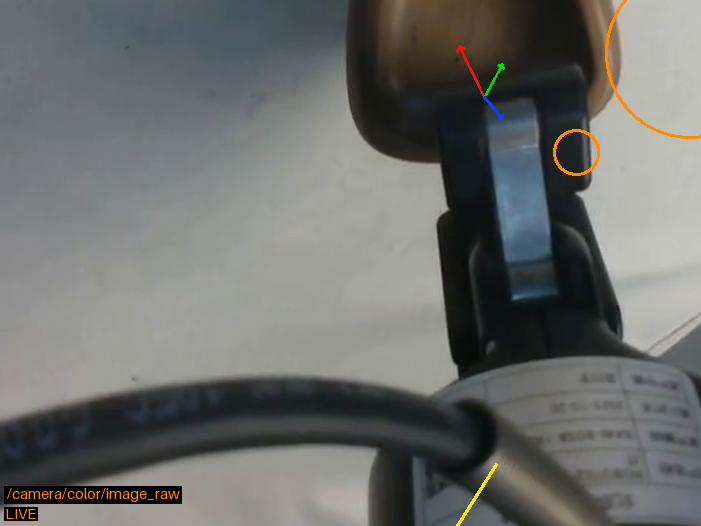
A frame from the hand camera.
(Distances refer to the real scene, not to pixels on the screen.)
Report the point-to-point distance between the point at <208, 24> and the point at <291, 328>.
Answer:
17.0 cm.
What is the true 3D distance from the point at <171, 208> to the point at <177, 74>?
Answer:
5.7 cm.
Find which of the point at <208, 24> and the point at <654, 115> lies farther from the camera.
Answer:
The point at <654, 115>.
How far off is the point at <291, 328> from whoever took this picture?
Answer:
39.0 cm.
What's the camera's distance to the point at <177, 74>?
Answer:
26.5 cm.
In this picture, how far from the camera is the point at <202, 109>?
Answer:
27.9 cm.
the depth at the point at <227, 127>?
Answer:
28.8 cm.
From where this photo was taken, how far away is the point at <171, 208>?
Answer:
30.5 cm.
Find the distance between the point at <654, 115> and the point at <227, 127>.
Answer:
20.5 cm.
